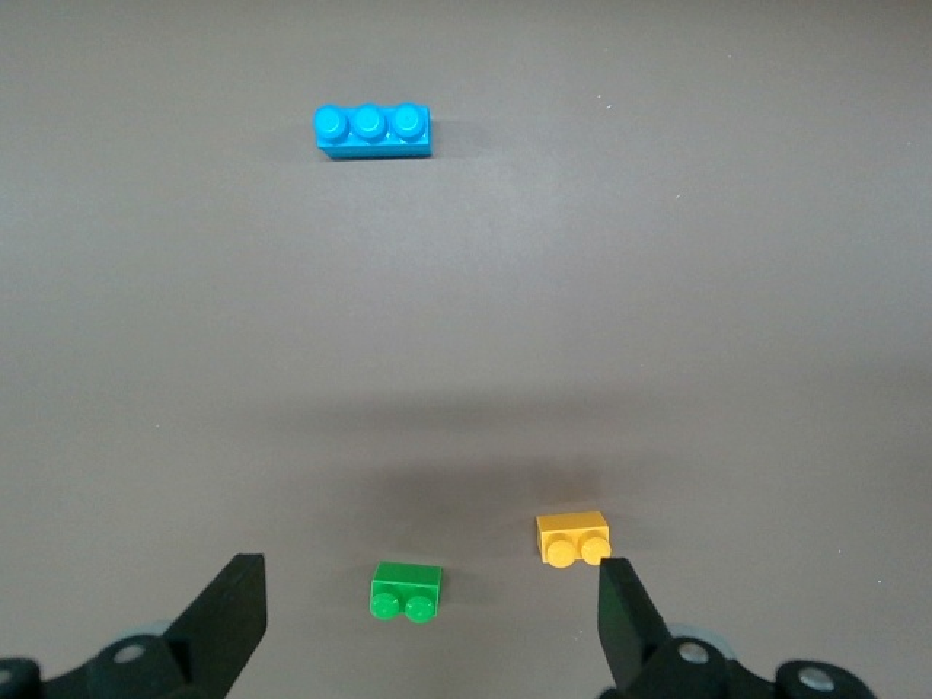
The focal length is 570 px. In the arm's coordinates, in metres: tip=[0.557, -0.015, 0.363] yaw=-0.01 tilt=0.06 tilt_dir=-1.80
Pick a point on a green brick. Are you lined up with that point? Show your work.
Green brick: pixel (405, 589)
Going straight down, the gripper lands at: (464, 364)
Gap right in the image: about -0.058 m
Gap up in the image: about -0.201 m
Image right, in the arm's axes = (cos(yaw), sin(yaw)) = (cos(-0.01), sin(-0.01)) = (1.000, -0.010)
Image up, in the arm's axes = (-sin(yaw), cos(yaw)) = (0.010, 1.000)
Move = gap right * image right + gap up * image up = -0.058 * (1.000, -0.010) + (-0.201) * (0.010, 1.000) = (-0.060, -0.200) m
Goal = tip + move = (0.557, -0.015) + (-0.060, -0.200) = (0.497, -0.215) m
Distance to move = sqrt((-0.060)^2 + (-0.200)^2) = 0.209 m
Lined up (within 0.02 m)? 0.209 >= 0.02, so no
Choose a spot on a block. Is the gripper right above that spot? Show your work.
Block: pixel (370, 130)
Going straight down, the gripper lands at: (464, 364)
Gap right in the image: about -0.071 m
Gap up in the image: about 0.203 m
Image right, in the arm's axes = (cos(yaw), sin(yaw)) = (cos(-0.01), sin(-0.01)) = (1.000, -0.010)
Image up, in the arm's axes = (-sin(yaw), cos(yaw)) = (0.010, 1.000)
Move = gap right * image right + gap up * image up = -0.071 * (1.000, -0.010) + 0.203 * (0.010, 1.000) = (-0.069, 0.204) m
Goal = tip + move = (0.557, -0.015) + (-0.069, 0.204) = (0.488, 0.189) m
Distance to move = sqrt((-0.069)^2 + 0.204^2) = 0.215 m
Lined up (within 0.02 m)? 0.215 >= 0.02, so no
